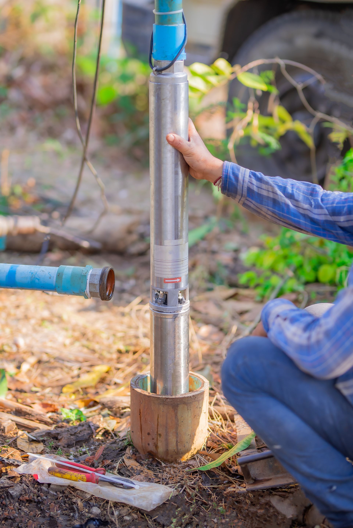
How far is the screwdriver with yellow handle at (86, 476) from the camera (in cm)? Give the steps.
Edge pixels: (48, 469), (132, 485)
True size ~ 31.2 cm
Size in pixels = sqrt((132 - 48)**2 + (485 - 469)**2) = 86 px
Focal length ~ 500 px
Distance from the camera = focal length * true size / size in pixels = 500 * 31.2 / 86 = 181.4 cm
